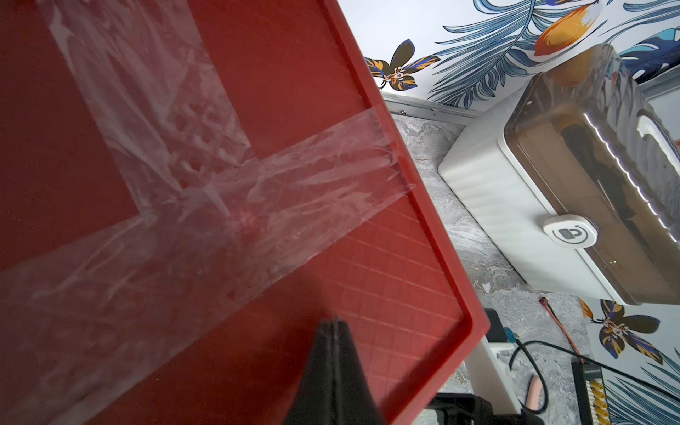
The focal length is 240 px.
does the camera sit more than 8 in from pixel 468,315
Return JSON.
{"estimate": false}
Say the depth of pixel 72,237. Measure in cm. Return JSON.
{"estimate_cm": 7.1}
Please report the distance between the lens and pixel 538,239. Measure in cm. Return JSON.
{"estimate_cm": 38.3}
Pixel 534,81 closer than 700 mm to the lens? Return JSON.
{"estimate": true}
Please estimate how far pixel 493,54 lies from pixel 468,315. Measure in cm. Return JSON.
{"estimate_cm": 43.8}
